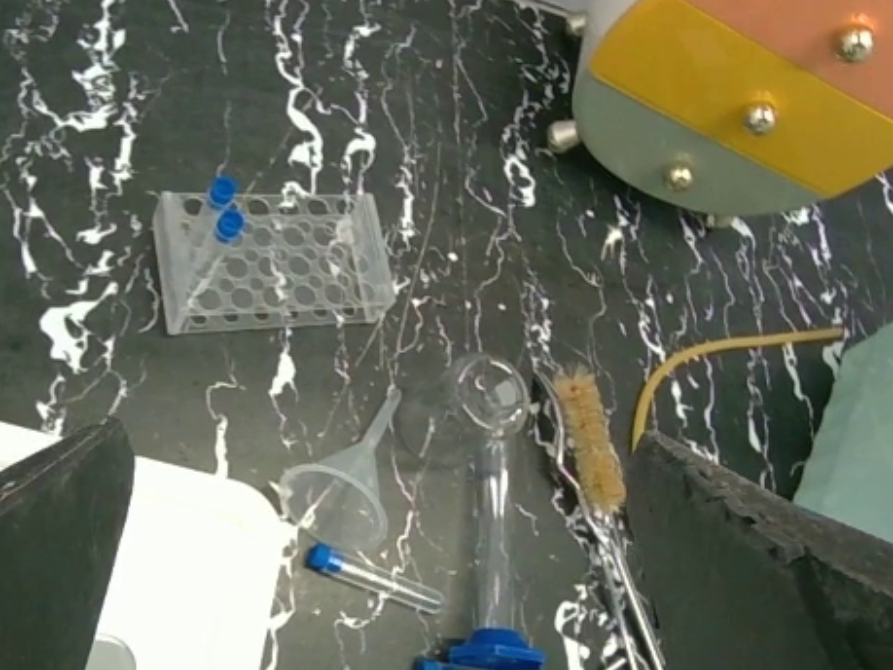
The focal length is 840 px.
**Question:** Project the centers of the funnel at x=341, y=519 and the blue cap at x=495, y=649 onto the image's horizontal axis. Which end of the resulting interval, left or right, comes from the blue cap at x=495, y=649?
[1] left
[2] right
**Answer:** 2

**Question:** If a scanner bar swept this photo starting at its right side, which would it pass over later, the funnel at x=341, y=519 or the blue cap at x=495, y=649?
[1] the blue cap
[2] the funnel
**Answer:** 2

